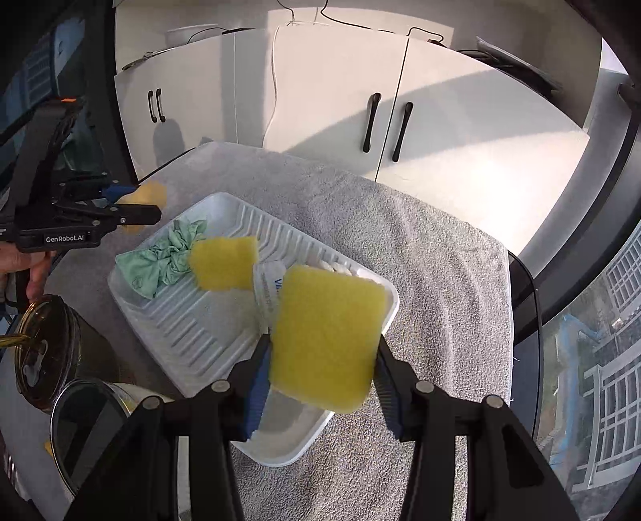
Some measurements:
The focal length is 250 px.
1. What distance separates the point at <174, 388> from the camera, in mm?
179 mm
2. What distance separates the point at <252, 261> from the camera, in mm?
215 mm
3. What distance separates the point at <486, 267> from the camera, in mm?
309 mm
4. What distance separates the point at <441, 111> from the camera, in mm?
326 mm
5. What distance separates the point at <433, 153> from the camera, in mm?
394 mm
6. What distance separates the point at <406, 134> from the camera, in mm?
391 mm
